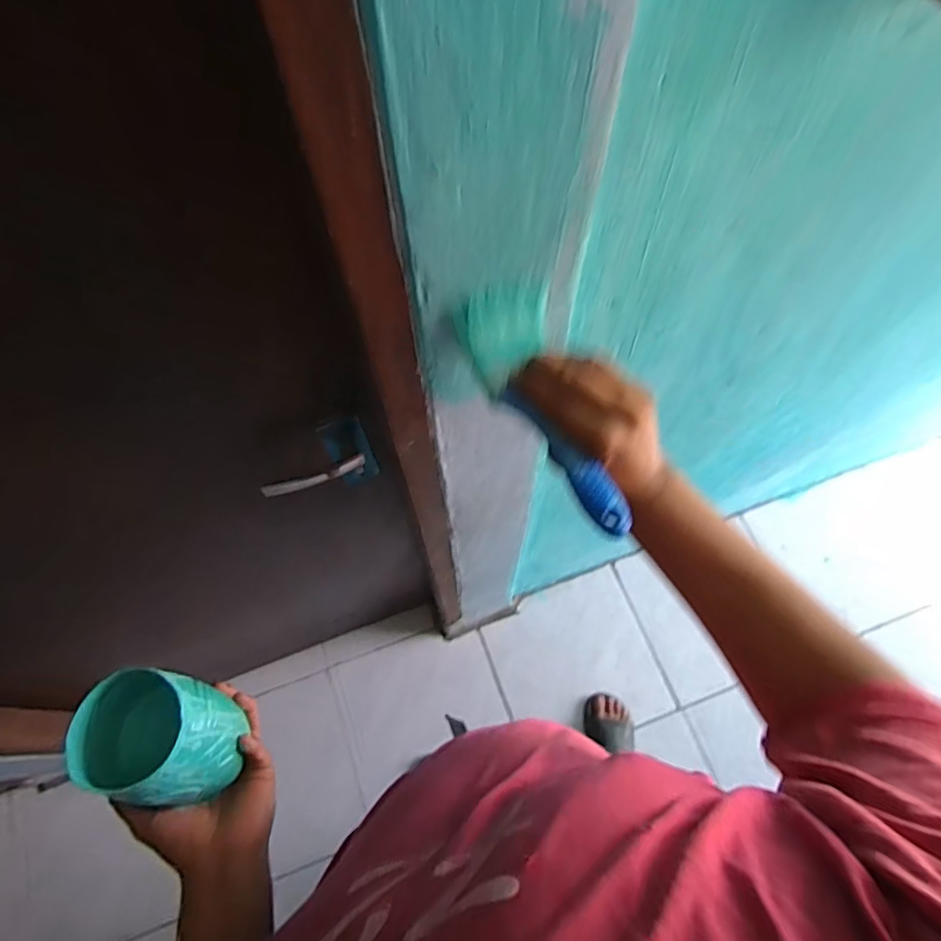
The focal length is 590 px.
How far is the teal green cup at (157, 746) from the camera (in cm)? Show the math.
Endpoints: (66, 733), (249, 733)
True size: about 13.6 cm
Apparent size = 249 - 66 = 183 px
Distance = focal length * true size / apparent size = 590 * 13.6 / 183 = 43.8 cm
